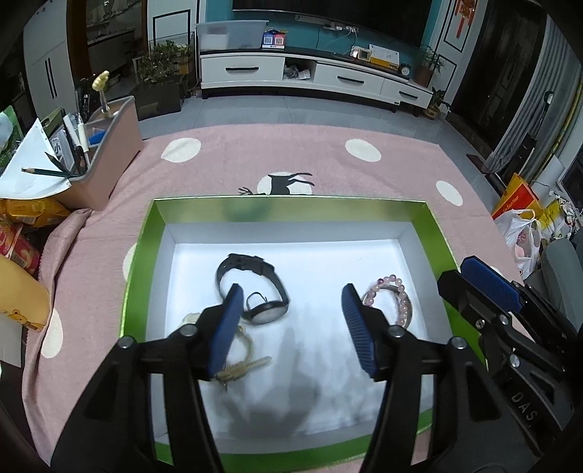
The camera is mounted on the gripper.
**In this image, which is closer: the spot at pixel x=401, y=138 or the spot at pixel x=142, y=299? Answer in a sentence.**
Of the two, the spot at pixel x=401, y=138 and the spot at pixel x=142, y=299, the one nearest the camera is the spot at pixel x=142, y=299.

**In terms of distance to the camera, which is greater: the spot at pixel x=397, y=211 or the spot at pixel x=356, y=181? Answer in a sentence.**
Of the two, the spot at pixel x=397, y=211 and the spot at pixel x=356, y=181, the farther is the spot at pixel x=356, y=181.

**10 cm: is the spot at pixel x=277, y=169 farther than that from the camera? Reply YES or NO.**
YES

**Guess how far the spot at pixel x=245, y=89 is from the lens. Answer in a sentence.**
The camera sees the spot at pixel x=245, y=89 at a depth of 143.0 cm.

